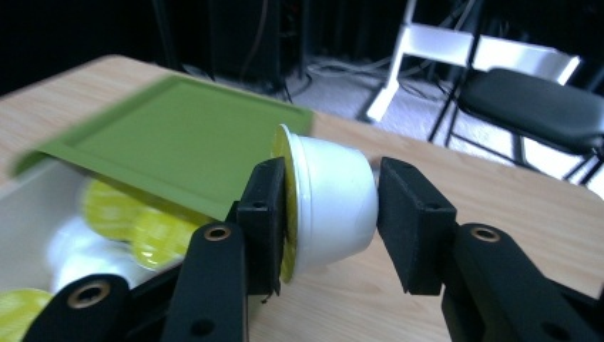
**Tell me which of the white coffee capsule at pixel (328, 204) and the spot at pixel (59, 83) sits nearer to the lens.**
white coffee capsule at pixel (328, 204)

**The spot at pixel (318, 275) — depth in millimeters? Number only.**
274

**Camera-to-spot at pixel (399, 150) range in millimeters? Number only.**
422

**Which is further off, the spot at pixel (328, 50) or the spot at pixel (244, 32)?**
spot at pixel (328, 50)

**Can you estimate how far the spot at pixel (291, 24) is from the white coffee capsule at pixel (328, 204) in millimeters? Number only.**
1692

**So which is further, the spot at pixel (42, 227) or the spot at pixel (291, 24)?**
spot at pixel (291, 24)

**If you stretched a string from the spot at pixel (318, 275) straight to the spot at pixel (59, 83), how long would it be in millimeters? Number only.**
522

**Q: distance between the spot at pixel (42, 227) and the spot at pixel (244, 32) in millimeters? Number only.**
1386

